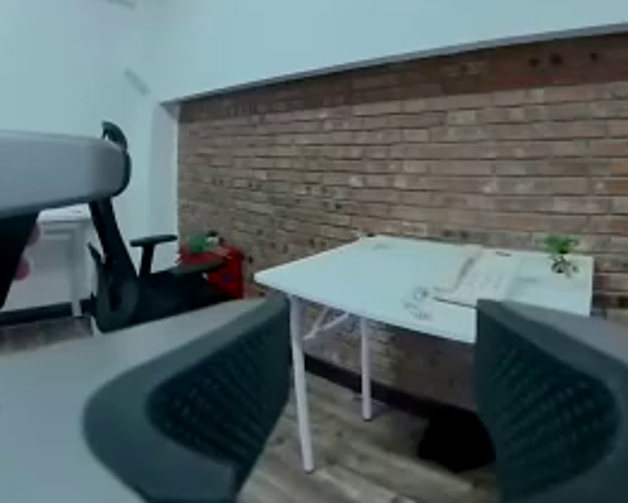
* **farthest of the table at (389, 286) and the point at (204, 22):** The point at (204, 22).
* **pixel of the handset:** Handset not found.
